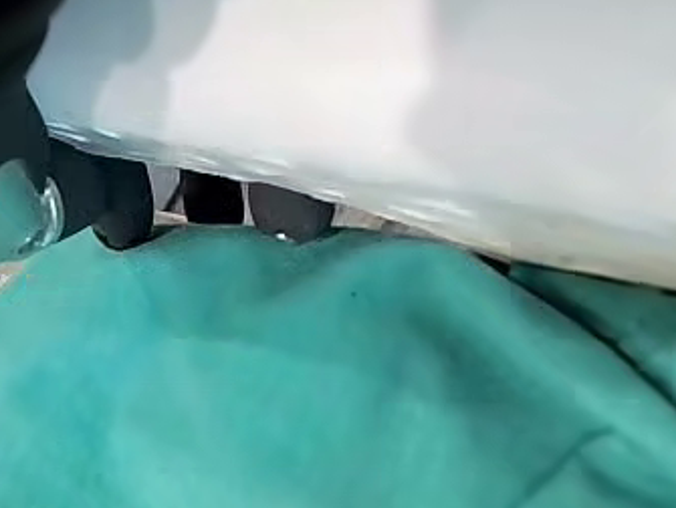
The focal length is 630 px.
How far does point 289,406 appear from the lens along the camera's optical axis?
98 millimetres

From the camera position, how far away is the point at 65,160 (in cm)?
8.9

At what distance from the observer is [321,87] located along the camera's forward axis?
2.78 inches

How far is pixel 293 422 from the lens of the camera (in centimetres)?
9.7

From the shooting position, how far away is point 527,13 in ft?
0.20

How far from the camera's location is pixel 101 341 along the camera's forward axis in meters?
0.11

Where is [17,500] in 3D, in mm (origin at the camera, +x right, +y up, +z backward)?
(-55, -43, -106)

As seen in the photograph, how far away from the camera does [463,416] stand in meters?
0.10

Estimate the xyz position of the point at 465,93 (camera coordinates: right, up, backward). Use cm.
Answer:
(1.2, 1.6, -6.5)

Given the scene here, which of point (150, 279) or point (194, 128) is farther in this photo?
point (150, 279)

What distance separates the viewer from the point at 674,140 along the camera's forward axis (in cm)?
6.2

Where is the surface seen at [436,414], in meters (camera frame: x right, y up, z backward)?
(0.013, -0.022, -0.096)

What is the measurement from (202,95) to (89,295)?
52mm

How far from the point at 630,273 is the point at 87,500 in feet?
0.29

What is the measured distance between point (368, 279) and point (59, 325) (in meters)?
0.06

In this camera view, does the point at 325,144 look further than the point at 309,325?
No

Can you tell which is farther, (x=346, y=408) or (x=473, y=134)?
(x=346, y=408)

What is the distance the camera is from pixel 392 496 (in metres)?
0.10

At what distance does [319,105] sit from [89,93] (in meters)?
0.03
